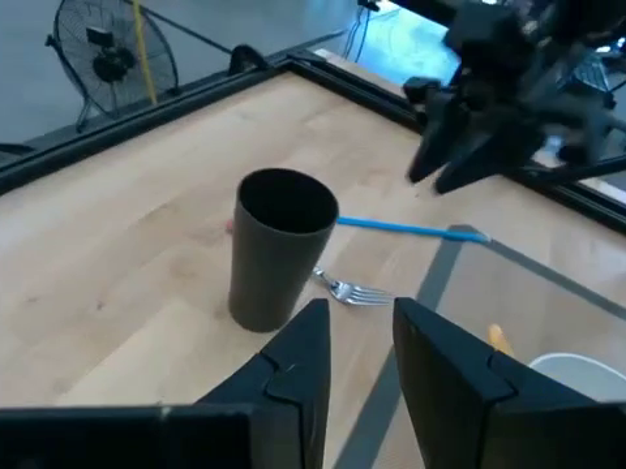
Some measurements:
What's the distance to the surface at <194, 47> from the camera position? 296.2 centimeters
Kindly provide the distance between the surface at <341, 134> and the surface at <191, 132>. 23.4 centimeters
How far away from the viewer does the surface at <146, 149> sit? 52.4 centimeters
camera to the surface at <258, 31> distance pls 347.3 centimeters
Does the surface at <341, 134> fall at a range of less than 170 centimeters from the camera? yes
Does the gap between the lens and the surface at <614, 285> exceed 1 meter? no
